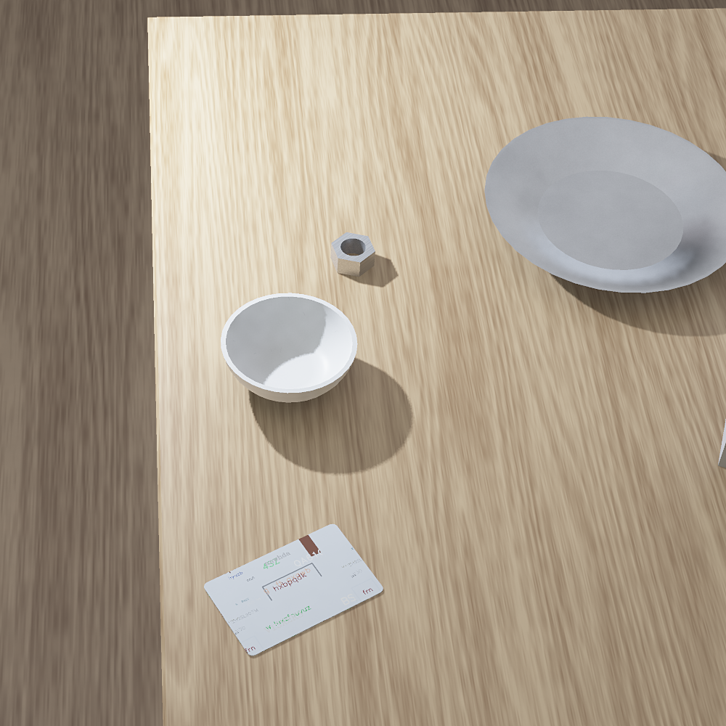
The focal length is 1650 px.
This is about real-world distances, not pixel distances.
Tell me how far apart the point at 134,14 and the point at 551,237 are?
1364 mm

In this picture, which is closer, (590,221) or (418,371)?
(418,371)

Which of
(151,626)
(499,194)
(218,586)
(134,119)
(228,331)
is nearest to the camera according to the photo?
(218,586)

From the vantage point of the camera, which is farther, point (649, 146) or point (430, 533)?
point (649, 146)

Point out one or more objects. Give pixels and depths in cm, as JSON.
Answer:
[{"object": "bowl", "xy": [288, 346], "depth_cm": 103.1}, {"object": "nut", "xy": [352, 247], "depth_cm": 109.3}]

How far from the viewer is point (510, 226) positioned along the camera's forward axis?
1.098 meters

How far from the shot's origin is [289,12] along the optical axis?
92.69 inches

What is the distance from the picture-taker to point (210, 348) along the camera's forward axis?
3.386ft

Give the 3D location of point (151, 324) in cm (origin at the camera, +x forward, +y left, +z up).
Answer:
(192.9, 24.8, 4.5)

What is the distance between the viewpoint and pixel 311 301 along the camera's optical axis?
102.6 cm

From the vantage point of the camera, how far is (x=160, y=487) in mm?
957

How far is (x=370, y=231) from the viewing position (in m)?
1.112

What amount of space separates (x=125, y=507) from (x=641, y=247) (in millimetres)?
808

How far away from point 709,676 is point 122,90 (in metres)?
1.519

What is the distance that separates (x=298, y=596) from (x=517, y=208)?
1.127ft

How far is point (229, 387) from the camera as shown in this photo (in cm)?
101.1

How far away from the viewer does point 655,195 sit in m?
1.146

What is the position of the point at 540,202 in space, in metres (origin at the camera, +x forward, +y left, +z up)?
(1.135, -0.122, 0.110)
